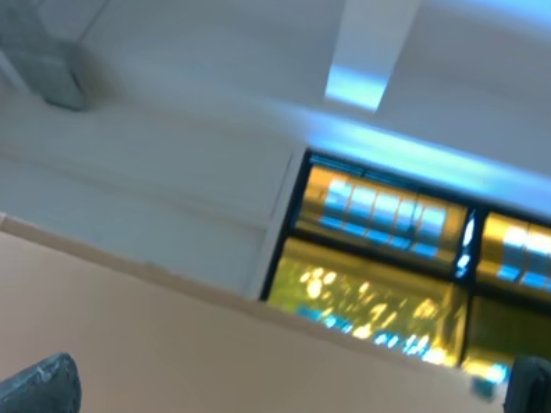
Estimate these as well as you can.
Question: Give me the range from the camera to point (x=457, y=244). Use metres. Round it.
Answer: Along the camera's viewing axis, point (x=457, y=244) is 2.7 meters out.

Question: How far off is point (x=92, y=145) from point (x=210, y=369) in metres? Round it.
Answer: distance from point (x=210, y=369) to point (x=92, y=145) is roughly 2.1 meters

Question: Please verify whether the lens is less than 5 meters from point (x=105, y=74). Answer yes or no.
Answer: yes

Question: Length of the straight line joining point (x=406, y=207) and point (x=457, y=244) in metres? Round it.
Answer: The segment joining point (x=406, y=207) and point (x=457, y=244) has a length of 0.4 meters.

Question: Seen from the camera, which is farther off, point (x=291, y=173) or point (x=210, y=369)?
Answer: Between point (x=210, y=369) and point (x=291, y=173), the one that lies farther from the camera is point (x=291, y=173).

